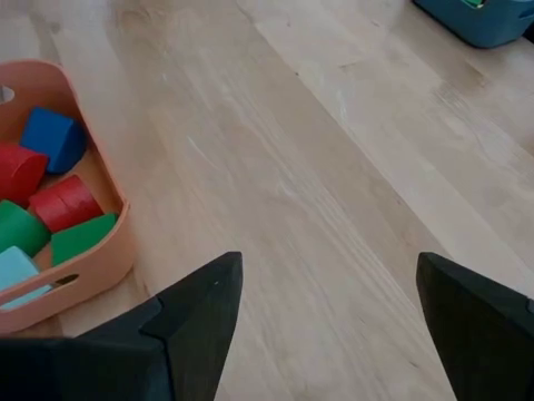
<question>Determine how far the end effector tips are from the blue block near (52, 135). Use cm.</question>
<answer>22.3 centimetres</answer>
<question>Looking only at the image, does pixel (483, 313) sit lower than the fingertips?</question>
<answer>yes</answer>
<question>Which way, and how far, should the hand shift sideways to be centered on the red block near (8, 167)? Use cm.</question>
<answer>left by 18.4 centimetres</answer>
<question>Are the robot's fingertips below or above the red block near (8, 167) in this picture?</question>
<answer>below</answer>
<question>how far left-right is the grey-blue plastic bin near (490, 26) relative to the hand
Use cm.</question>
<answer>right by 19.2 centimetres</answer>
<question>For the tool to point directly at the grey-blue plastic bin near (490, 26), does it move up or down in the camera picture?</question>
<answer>up</answer>
